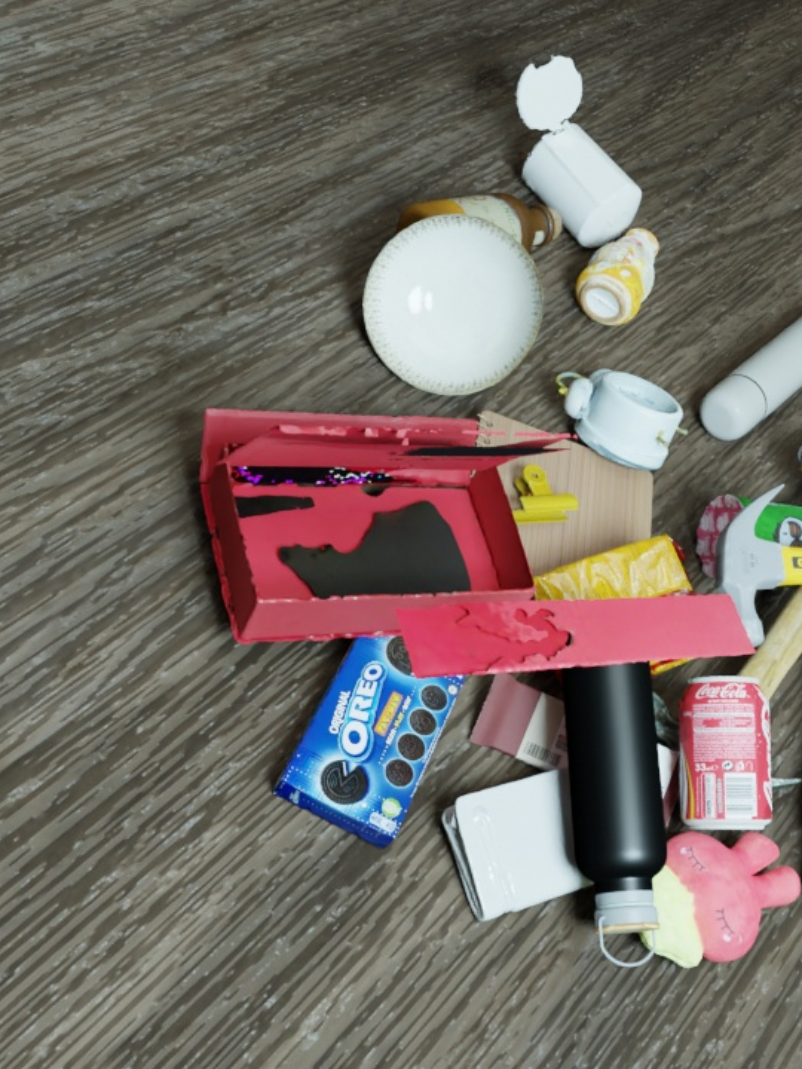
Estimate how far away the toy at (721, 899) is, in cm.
94.1
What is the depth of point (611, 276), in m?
1.230
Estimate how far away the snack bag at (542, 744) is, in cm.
97.3
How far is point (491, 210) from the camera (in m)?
1.175
